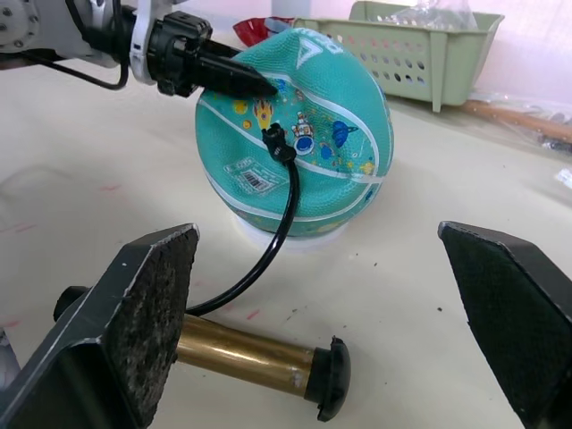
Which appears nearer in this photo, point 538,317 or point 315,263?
point 538,317

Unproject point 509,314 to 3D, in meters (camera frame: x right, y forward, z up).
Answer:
(0.047, 0.072, -0.021)

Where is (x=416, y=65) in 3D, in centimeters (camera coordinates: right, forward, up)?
(19.6, 51.7, 21.8)

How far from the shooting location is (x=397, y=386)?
0.225 m

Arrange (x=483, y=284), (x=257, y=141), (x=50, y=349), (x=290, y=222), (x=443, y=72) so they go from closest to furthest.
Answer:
(x=50, y=349) < (x=483, y=284) < (x=290, y=222) < (x=257, y=141) < (x=443, y=72)

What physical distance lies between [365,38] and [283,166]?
0.363 m

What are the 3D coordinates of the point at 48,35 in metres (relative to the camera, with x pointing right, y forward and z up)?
(-0.186, 0.270, 0.138)

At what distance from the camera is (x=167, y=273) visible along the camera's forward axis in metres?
0.080

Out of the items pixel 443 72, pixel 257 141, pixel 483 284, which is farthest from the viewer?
pixel 443 72

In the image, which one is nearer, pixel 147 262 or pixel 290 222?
pixel 147 262

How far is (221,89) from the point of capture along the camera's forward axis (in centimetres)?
29.1

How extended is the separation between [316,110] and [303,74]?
3.2 centimetres

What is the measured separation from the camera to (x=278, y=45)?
28.6 cm

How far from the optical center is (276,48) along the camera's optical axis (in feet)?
0.942

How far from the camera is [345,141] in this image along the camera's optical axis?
25.0 cm

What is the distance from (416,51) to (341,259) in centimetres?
36.8

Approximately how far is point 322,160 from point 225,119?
3.94 inches

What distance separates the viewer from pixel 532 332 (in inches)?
2.59

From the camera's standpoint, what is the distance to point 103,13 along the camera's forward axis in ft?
0.867

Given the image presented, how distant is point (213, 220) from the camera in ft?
1.140

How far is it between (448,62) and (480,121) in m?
0.108

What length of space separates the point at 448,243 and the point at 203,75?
24.7cm

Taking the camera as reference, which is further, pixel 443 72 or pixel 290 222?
pixel 443 72
